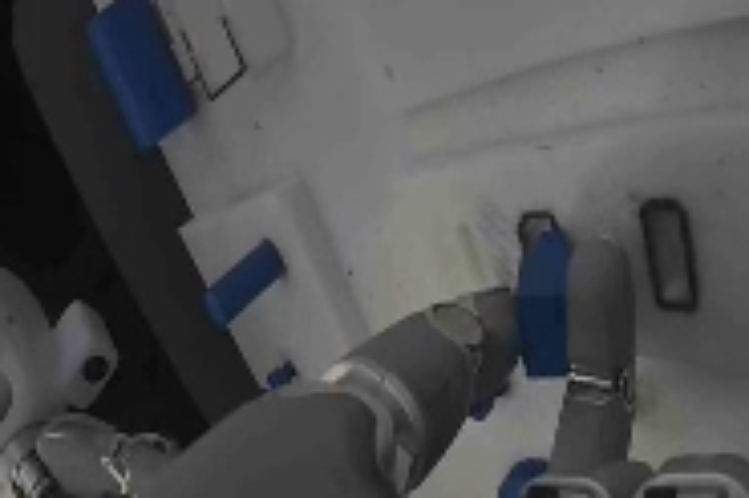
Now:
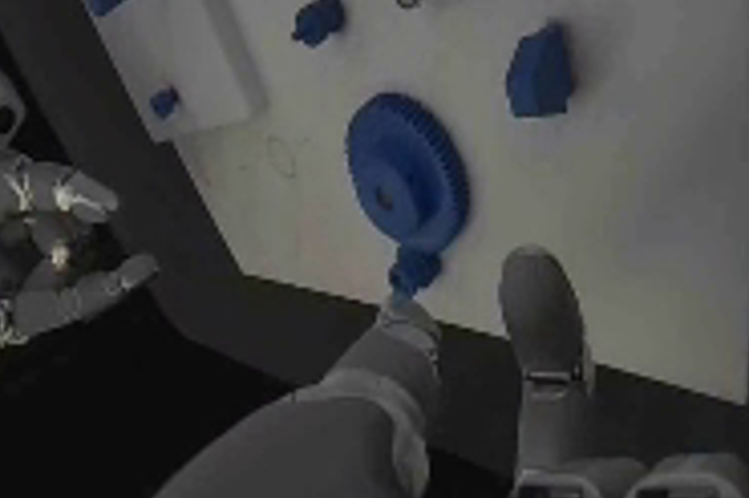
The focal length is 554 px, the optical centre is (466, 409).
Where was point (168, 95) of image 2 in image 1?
[284, 369]
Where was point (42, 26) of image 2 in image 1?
[129, 222]
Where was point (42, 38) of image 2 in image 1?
[129, 232]
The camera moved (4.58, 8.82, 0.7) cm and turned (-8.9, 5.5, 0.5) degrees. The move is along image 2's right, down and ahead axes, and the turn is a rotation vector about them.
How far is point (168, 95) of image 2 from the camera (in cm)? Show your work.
Match in image 1: (284, 369)
Lens distortion: too large to triangulate
Depth by eye ≈ 27.8 cm
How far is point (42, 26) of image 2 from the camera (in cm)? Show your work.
Match in image 1: (129, 222)
Lens distortion: too large to triangulate
Depth by eye ≈ 38.2 cm
